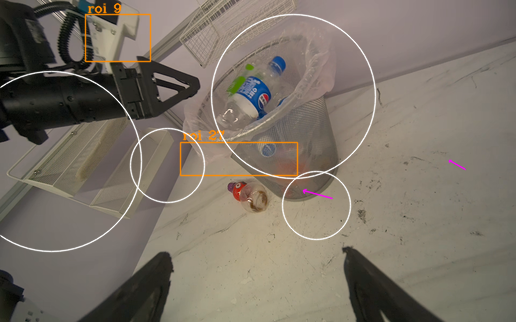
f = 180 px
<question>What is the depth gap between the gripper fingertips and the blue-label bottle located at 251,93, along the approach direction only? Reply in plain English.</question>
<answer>In the gripper's forward direction, the gap from the tips to the blue-label bottle located at 251,93 measures 10.1 in.</answer>
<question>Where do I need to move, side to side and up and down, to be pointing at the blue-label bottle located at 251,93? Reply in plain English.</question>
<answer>Lining up the fingers on the blue-label bottle located at 251,93 means moving them 0.1 in to the left and 1.5 in up.</answer>
